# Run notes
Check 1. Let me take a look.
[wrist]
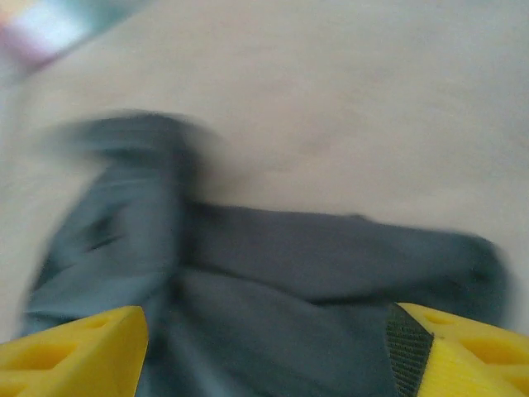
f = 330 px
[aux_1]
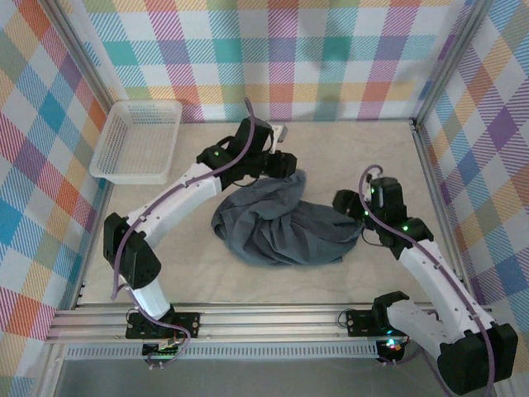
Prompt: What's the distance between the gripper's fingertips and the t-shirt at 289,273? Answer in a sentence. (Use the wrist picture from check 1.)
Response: I estimate 15.7 cm.

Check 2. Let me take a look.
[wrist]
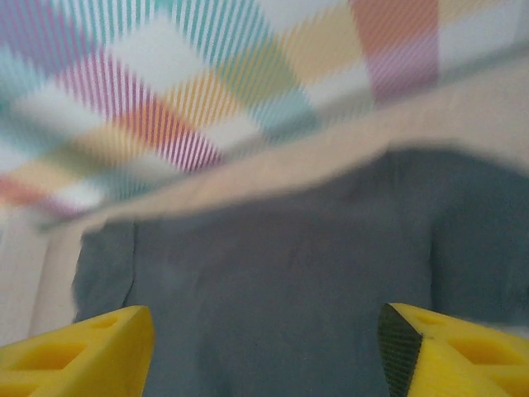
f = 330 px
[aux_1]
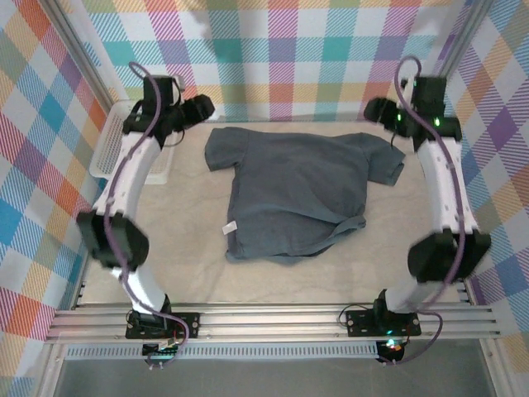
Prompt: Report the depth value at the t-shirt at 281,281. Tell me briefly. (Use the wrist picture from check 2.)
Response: Approximately 43.5 cm.

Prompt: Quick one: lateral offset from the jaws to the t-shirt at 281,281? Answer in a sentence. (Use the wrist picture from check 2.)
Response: I'd say 2.5 cm right.

